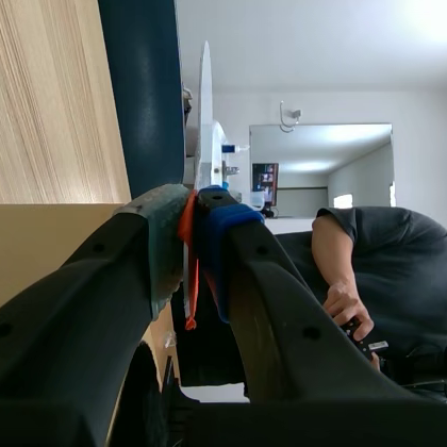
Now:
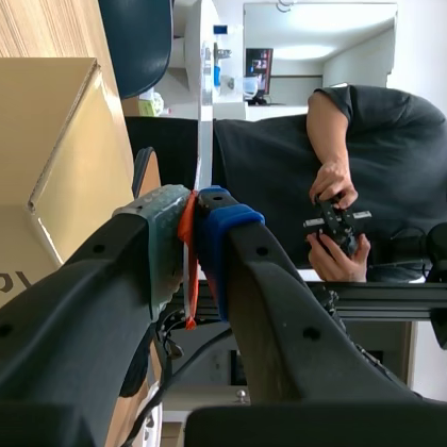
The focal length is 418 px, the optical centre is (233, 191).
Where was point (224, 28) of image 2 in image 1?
[231, 147]
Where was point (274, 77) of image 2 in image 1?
[280, 189]
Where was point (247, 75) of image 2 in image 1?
[254, 189]
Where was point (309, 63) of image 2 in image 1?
[313, 175]
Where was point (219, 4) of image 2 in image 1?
[227, 127]
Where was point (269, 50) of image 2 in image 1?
[275, 165]
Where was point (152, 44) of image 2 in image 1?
[165, 170]
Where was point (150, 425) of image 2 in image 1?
out of view
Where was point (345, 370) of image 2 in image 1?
on the gripper
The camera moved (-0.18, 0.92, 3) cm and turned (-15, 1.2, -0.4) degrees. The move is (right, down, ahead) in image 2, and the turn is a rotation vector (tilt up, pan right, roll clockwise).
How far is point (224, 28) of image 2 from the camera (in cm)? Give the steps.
Match in image 1: (231, 147)
Lens distortion: small
Corrected for the turn = (231, 147) rotated by (15, -1.2, 0.4) degrees = (223, 30)
Shift in y = 30 - 28 = 2 px, too small to triangulate
Depth ≈ 243.1 cm
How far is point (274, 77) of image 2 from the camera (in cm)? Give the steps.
Match in image 1: (280, 189)
Lens distortion: small
Corrected for the turn = (280, 189) rotated by (15, -1.2, 0.4) degrees = (273, 77)
Shift in x = 273 - 274 = -1 px, too small to triangulate
Depth ≈ 302.2 cm
